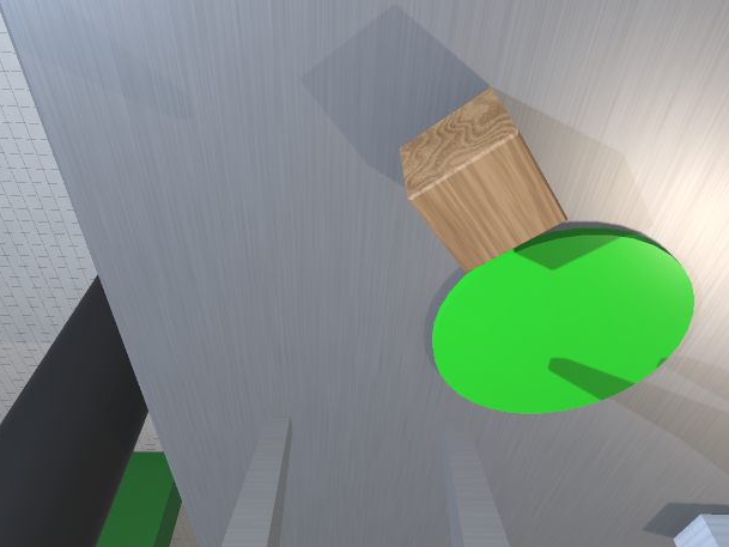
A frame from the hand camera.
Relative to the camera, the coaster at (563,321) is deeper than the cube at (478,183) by 0.064 metres.
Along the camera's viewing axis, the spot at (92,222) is 0.155 metres out.
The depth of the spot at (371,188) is 0.148 metres.
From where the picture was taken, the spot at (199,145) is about 0.139 metres away.
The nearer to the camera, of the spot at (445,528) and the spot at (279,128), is the spot at (279,128).
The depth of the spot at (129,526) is 1.181 metres.
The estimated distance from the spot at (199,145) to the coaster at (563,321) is 0.137 metres.
